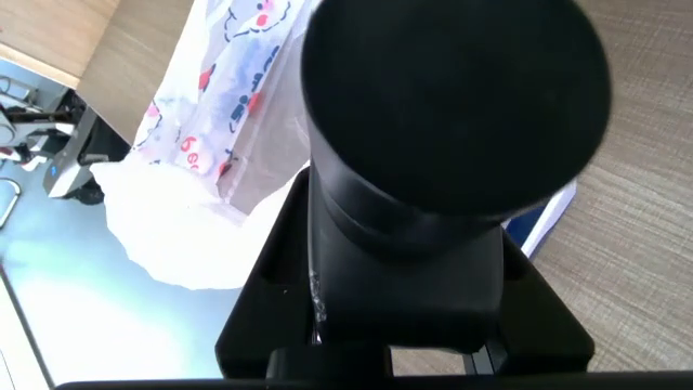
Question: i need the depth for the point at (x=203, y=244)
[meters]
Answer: 0.292 m.

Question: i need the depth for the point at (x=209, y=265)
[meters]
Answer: 0.298 m.

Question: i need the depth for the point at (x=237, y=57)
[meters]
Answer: 0.352 m.

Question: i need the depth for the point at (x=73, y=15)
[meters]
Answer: 0.569 m.

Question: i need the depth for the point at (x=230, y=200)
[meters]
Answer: 0.372 m.

